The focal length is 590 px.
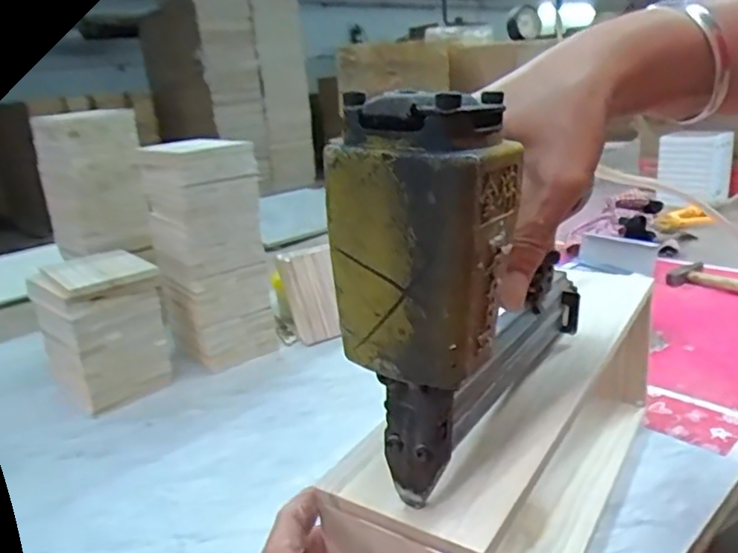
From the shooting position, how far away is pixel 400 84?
1.553 metres

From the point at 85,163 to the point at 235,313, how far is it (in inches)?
10.29

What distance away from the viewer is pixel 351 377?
0.633 metres

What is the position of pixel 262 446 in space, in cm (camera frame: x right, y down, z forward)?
(-9.6, 15.3, 53.5)

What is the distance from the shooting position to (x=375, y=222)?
8.00 inches

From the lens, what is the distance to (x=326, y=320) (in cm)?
73.2

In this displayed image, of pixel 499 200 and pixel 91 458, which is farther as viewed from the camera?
pixel 91 458

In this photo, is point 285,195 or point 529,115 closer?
point 529,115

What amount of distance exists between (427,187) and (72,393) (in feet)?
1.832

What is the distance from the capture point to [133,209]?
75.7 cm

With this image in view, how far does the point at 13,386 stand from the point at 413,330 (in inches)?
26.04

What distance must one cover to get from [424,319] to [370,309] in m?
0.022

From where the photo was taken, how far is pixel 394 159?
19.2 cm

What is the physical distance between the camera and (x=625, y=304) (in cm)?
44.8

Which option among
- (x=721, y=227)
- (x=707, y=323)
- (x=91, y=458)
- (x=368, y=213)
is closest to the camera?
(x=368, y=213)

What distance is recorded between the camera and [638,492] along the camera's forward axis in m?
0.437

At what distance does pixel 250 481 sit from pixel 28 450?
0.759ft

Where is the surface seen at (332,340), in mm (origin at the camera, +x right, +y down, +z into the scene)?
(-45, 78, 721)

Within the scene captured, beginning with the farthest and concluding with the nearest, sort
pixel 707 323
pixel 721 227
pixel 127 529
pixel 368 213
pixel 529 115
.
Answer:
pixel 721 227
pixel 707 323
pixel 127 529
pixel 529 115
pixel 368 213

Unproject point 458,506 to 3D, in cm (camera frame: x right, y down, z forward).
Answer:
(4.0, 10.1, 26.1)

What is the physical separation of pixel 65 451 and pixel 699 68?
577 millimetres

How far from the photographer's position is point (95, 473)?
51.3 centimetres

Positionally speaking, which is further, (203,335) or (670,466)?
(203,335)
